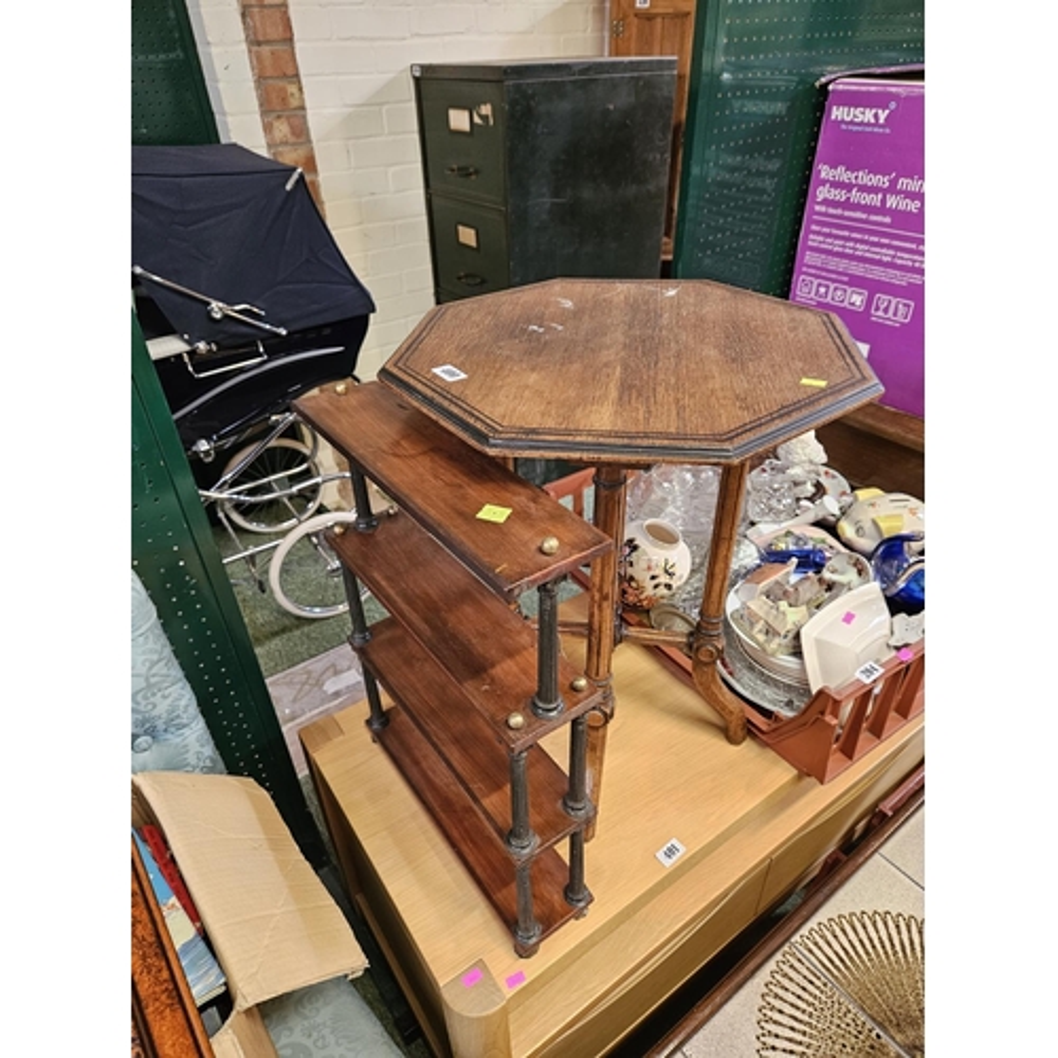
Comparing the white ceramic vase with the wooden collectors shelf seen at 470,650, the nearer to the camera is the wooden collectors shelf.
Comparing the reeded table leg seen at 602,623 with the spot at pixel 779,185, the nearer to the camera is the reeded table leg seen at 602,623.
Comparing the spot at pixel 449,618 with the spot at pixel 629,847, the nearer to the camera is the spot at pixel 449,618.
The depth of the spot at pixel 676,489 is 6.3 feet.
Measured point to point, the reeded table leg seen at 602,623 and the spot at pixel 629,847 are 1.3 feet apart.
